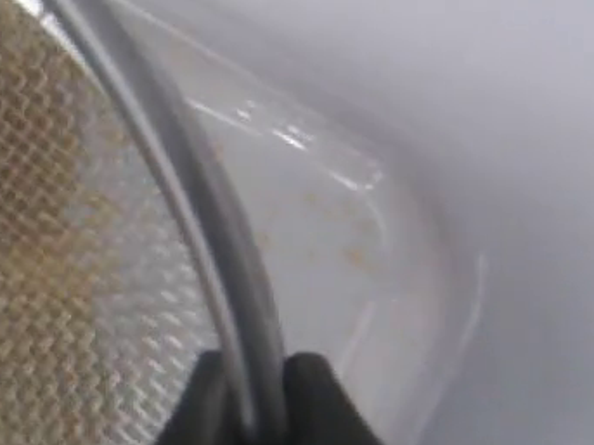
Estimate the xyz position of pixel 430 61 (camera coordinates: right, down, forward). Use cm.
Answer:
(2.4, -2.9, 15.8)

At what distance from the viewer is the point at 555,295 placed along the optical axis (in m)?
0.16

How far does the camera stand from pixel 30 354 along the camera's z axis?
0.13 m

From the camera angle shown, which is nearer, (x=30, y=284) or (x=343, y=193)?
(x=30, y=284)

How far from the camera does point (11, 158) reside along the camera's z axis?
12.7 centimetres

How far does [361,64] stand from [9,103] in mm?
64

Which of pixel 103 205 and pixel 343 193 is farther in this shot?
pixel 343 193

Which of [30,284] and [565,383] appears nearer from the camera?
[30,284]

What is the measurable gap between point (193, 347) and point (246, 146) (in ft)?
0.16

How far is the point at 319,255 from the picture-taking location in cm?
16.1

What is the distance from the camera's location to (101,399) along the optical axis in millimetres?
126

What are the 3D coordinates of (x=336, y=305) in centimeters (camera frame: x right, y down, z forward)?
(0.7, 1.6, 16.1)

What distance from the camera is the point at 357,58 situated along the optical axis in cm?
15.8

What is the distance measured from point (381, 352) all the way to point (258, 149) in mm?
45

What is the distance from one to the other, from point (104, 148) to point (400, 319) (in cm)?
6.7

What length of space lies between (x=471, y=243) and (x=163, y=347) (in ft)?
0.21

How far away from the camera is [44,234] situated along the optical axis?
0.421ft

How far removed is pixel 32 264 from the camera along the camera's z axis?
0.422 ft

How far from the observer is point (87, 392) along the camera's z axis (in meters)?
0.13

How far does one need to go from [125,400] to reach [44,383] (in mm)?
13

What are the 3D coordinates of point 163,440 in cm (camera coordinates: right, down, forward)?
(-1.5, 2.5, 9.8)
